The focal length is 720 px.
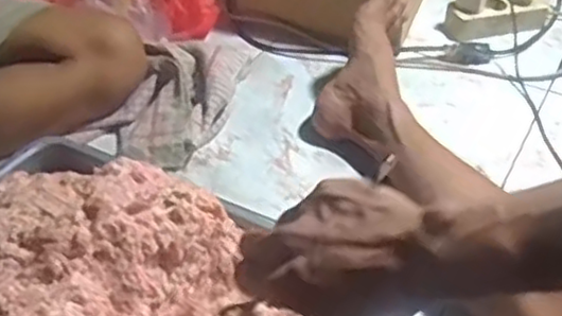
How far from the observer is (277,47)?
3.532 ft

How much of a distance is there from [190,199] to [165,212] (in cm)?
2.2

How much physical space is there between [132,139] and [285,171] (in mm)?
183

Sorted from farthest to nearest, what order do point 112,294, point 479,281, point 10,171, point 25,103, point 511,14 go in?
point 511,14 > point 25,103 > point 10,171 > point 112,294 > point 479,281

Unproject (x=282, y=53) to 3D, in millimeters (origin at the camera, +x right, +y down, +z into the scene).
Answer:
(3, -154, 1065)

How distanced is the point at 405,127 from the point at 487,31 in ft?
1.057

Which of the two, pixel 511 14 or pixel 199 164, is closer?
pixel 199 164

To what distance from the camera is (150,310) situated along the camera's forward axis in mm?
524

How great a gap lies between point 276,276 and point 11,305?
0.181 metres

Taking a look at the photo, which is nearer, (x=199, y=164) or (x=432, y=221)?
(x=432, y=221)

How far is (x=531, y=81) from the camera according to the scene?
987mm

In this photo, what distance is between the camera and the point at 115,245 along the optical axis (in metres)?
0.515

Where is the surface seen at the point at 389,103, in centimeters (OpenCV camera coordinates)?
(12.8, -6.4, 84.1)

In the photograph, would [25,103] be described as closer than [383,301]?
No

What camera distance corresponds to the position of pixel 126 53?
2.981 ft

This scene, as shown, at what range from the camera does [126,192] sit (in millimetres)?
534

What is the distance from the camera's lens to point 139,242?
0.525 m

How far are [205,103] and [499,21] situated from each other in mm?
464

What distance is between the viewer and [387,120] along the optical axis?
837mm

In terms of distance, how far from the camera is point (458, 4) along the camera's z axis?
3.474 feet

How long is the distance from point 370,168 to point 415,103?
0.161 m

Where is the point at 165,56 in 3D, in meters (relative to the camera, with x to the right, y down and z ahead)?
(-0.148, -0.131, 0.946)

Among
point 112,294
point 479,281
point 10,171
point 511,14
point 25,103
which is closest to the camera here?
point 479,281
